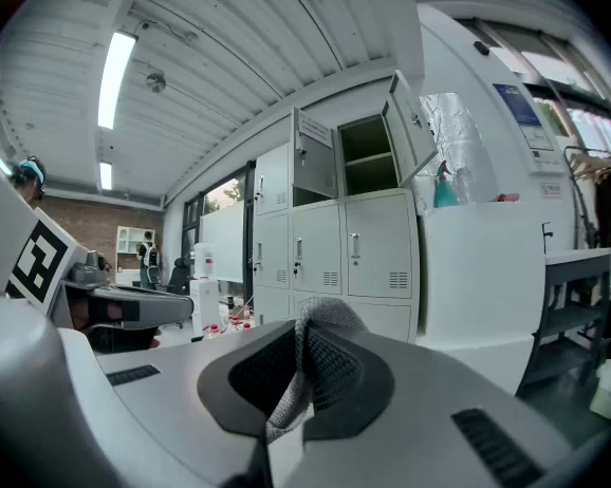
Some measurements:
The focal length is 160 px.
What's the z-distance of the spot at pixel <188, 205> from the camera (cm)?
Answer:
355.8 cm
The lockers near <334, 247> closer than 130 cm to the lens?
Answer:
yes
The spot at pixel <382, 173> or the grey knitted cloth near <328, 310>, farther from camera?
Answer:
the spot at pixel <382, 173>
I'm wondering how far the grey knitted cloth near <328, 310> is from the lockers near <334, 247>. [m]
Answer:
0.633 m
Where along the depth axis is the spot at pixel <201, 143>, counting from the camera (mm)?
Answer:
2041 mm
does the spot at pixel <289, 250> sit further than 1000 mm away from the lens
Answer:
no
